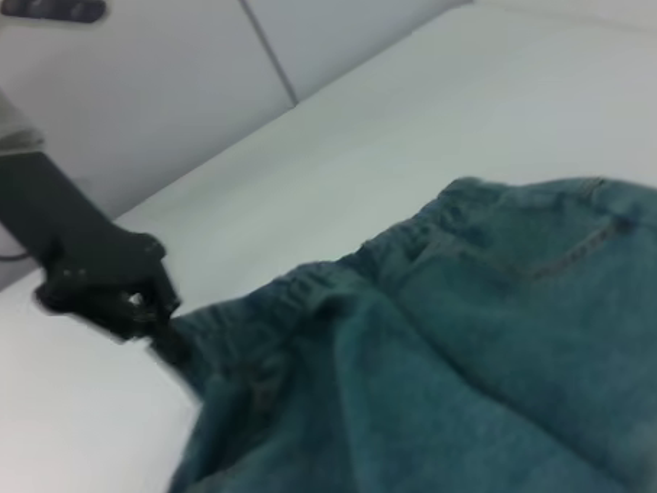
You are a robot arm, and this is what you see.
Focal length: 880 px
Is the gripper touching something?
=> Yes, it is.
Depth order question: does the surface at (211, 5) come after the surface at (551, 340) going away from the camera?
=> yes
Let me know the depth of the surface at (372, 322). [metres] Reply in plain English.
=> Along the camera's viewing axis, the surface at (372, 322) is 0.459m out.
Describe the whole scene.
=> A black robot gripper comes in from the left and meets the edge of a dark teal piece of fabric, which may be a garment. The fabric is wrinkled and lies on a plain white surface. Pale grey panels with a dark seam are visible in the upper left, and the picture is somewhat blurry.
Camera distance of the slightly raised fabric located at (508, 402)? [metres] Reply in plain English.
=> Along the camera's viewing axis, the slightly raised fabric located at (508, 402) is 0.387m out.
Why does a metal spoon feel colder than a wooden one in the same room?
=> Metal conducts heat away from your hand faster than wood does.
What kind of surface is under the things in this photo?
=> A plain white surface
